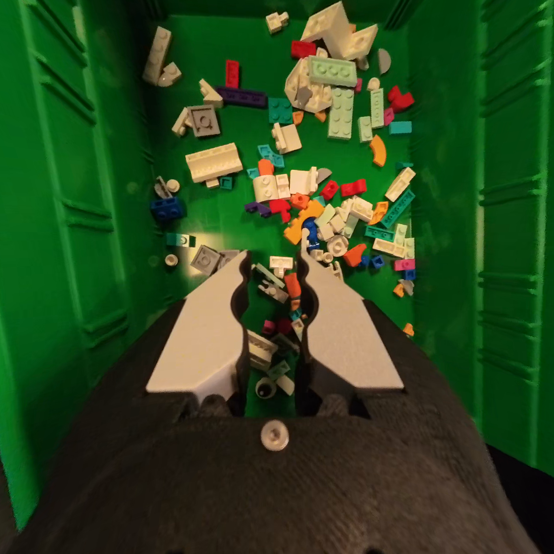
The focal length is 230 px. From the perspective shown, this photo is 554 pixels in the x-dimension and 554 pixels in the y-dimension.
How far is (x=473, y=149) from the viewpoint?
0.426ft

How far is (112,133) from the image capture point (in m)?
0.11

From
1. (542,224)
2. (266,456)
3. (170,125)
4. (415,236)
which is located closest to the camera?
(266,456)

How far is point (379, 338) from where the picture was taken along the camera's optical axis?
7.8cm

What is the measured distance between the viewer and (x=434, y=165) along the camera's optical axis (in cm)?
15.4

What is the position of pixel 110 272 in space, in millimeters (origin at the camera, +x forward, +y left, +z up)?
(104, 75, 2)

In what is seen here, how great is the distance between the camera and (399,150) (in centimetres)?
17.2

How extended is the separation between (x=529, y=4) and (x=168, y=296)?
23.5 centimetres

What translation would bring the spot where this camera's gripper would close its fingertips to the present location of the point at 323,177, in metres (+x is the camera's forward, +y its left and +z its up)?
(0.011, -0.032, 0.055)

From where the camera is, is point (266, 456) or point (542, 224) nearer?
point (266, 456)

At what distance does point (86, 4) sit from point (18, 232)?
110 millimetres

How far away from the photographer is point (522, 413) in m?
0.12

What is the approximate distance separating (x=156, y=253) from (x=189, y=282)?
0.03m

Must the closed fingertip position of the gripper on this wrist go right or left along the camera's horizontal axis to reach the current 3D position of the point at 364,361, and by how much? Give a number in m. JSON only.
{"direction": "right", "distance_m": 0.026}

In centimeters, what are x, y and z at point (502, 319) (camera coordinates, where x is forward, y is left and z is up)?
(12.5, -12.1, -2.3)

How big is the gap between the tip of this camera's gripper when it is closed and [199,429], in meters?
0.11

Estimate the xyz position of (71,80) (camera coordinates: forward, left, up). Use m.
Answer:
(0.091, 0.080, 0.077)

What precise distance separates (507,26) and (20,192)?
213 mm

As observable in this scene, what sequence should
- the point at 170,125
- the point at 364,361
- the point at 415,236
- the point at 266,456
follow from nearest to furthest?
the point at 266,456 < the point at 364,361 < the point at 170,125 < the point at 415,236

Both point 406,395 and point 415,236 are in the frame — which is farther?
point 415,236

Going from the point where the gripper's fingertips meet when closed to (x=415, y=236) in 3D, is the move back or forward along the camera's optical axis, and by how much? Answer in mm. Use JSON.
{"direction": "forward", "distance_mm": 24}

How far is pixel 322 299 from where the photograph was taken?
0.313 ft

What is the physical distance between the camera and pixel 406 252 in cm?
17.7

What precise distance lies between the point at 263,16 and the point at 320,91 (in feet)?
0.19

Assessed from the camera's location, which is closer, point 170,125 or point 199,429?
point 199,429

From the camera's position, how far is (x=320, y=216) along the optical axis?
161mm

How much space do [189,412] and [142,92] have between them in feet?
0.60
